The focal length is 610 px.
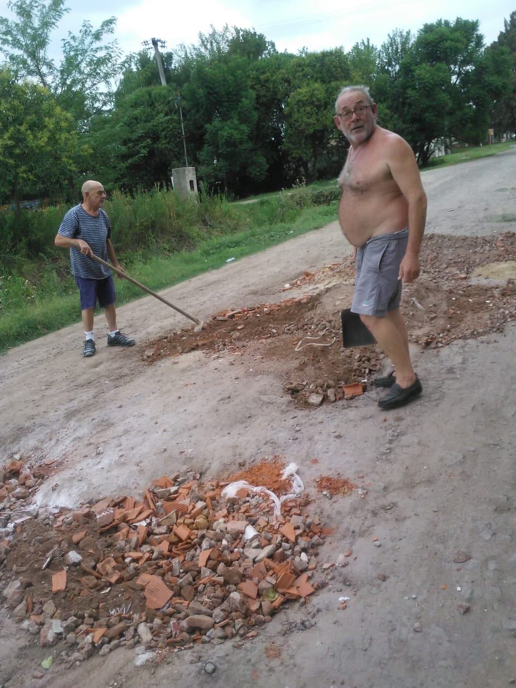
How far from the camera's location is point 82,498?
3.90 meters

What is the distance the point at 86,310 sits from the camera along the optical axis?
6.54m

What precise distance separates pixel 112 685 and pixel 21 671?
497mm

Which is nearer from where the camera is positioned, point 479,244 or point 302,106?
point 479,244

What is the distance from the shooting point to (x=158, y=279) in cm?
1029

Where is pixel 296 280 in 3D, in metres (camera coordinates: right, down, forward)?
(0.52, -0.88, 8.37)

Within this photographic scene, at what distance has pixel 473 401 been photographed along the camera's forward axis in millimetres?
3822

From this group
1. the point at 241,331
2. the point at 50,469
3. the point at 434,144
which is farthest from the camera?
the point at 434,144

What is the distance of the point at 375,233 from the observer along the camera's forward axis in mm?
3663

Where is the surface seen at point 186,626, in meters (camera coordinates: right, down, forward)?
(-0.32, 1.27, 2.75)

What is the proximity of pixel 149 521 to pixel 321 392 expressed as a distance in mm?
1533

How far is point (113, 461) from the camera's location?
420 cm

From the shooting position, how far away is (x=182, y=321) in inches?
289

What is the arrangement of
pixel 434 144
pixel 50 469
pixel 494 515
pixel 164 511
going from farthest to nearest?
pixel 434 144 > pixel 50 469 > pixel 164 511 > pixel 494 515

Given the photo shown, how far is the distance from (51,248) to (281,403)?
10472 millimetres

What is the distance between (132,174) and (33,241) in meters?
16.8

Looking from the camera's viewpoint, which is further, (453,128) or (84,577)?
(453,128)

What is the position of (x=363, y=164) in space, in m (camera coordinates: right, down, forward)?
(0.63, -1.06, 3.62)

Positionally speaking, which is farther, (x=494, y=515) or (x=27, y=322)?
(x=27, y=322)

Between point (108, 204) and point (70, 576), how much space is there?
1232 centimetres

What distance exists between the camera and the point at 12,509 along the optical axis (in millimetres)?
3987

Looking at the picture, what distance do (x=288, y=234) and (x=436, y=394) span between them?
363 inches

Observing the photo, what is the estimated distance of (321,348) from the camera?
5196 mm
